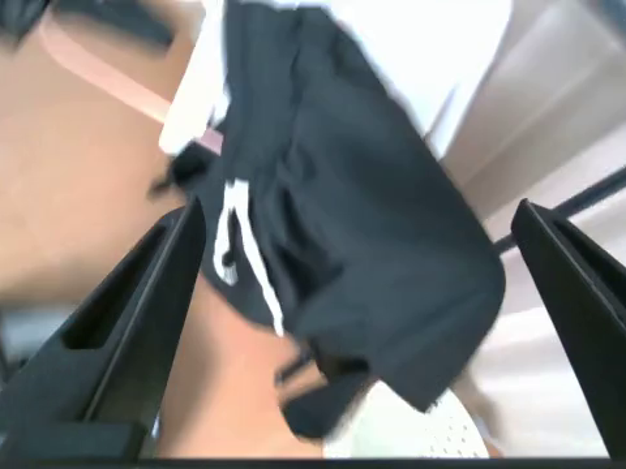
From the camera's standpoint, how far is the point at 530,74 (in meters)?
0.694

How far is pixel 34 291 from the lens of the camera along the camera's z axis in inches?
47.42

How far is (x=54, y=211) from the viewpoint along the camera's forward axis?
4.247 feet

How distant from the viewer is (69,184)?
1341mm

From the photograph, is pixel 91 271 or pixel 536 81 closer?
pixel 536 81

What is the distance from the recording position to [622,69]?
0.588 metres

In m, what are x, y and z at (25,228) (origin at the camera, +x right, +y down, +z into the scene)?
(-0.845, -0.018, 1.253)

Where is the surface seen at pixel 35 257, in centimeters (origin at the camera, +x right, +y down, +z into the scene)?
(-80.3, 6.6, 123.6)

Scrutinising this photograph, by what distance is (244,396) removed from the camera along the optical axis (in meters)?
1.258

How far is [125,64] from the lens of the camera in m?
1.534

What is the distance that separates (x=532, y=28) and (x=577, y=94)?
0.134m

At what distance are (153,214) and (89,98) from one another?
47.9cm

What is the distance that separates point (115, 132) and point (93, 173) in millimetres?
178

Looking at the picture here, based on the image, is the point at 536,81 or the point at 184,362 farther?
the point at 184,362

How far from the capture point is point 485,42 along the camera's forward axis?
2.005 feet

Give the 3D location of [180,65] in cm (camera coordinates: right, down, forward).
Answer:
(-50.4, -64.6, 161.3)

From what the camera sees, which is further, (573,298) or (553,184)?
(553,184)

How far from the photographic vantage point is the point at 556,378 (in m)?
1.006

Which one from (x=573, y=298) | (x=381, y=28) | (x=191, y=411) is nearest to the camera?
(x=573, y=298)

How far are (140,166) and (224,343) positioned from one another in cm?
66.7

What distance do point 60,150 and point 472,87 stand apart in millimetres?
1276

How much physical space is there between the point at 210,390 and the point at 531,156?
1042 mm

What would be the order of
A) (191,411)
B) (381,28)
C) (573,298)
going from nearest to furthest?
(573,298) → (381,28) → (191,411)
